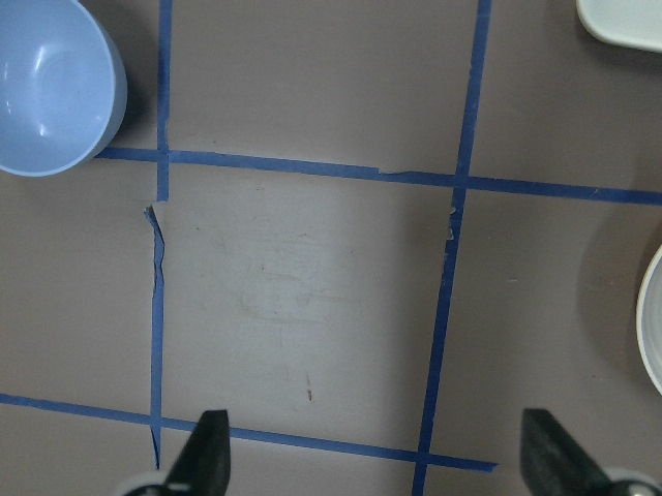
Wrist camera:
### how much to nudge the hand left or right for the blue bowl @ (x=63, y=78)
9.1 in left.

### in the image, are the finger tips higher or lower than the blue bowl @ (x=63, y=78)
Lower.

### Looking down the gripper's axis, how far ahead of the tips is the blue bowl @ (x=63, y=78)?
~9.5 in.

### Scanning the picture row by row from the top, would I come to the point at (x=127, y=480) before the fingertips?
No.

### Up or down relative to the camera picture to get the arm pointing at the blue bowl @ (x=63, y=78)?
Up.

